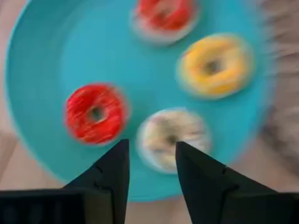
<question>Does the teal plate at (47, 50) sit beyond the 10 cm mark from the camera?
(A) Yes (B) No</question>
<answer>A</answer>
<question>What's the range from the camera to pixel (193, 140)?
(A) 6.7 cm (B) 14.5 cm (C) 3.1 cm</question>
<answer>B</answer>
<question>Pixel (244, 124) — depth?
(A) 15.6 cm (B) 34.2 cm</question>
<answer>A</answer>
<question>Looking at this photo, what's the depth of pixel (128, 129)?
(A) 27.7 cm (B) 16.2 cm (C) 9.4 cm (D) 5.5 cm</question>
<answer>B</answer>
